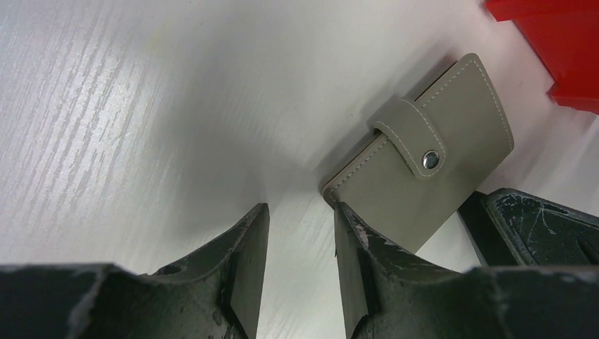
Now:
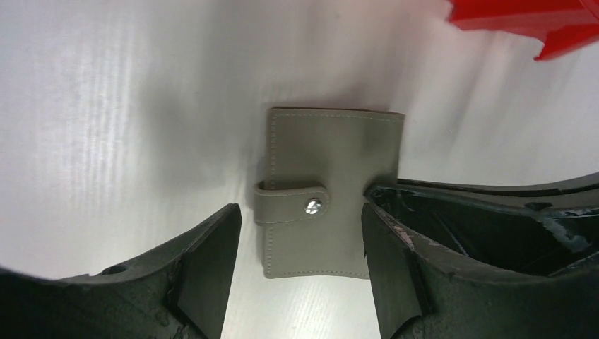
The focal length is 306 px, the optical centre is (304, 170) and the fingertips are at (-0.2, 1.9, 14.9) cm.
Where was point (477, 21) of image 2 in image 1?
[579, 100]
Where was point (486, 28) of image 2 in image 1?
[580, 107]
